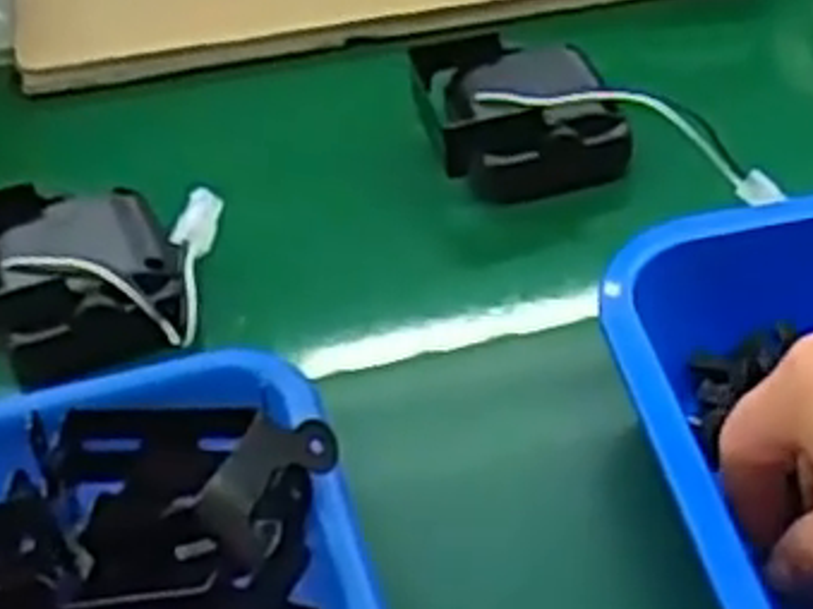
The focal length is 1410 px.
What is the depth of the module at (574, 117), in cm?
57.5
